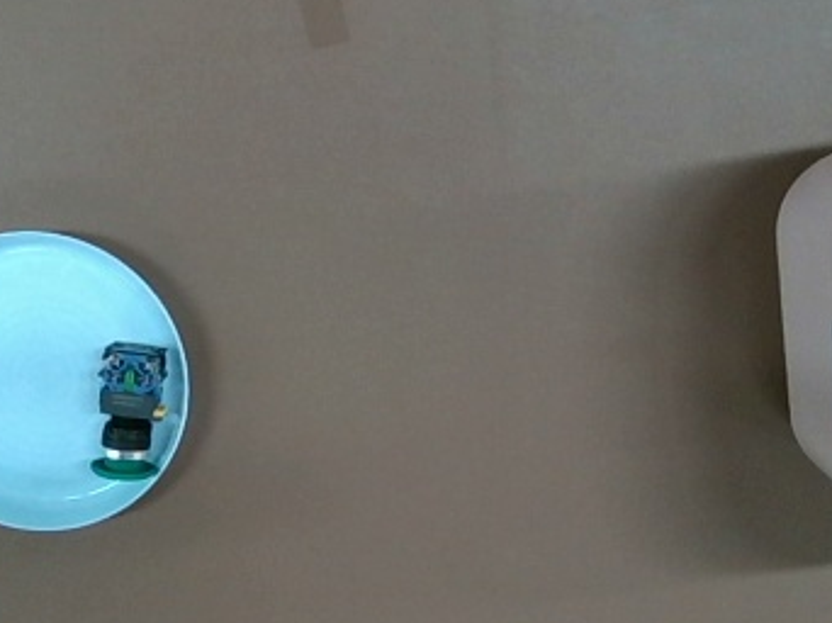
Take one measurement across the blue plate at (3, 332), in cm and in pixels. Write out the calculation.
Real size ~ 18.1 cm
Opposite edges: (37, 232), (37, 529)
Size in the image = 529 - 232 = 297 px
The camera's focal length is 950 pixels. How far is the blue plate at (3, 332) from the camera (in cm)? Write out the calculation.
Distance from the camera = focal length * real size / size in the image = 950 * 18.1 / 297 = 57.9 cm
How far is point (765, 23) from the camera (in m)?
0.535
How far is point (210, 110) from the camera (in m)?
0.555
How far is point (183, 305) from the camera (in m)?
0.573
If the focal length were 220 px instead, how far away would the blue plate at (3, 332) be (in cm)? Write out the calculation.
Distance from the camera = focal length * real size / size in the image = 220 * 18.1 / 297 = 13.4 cm
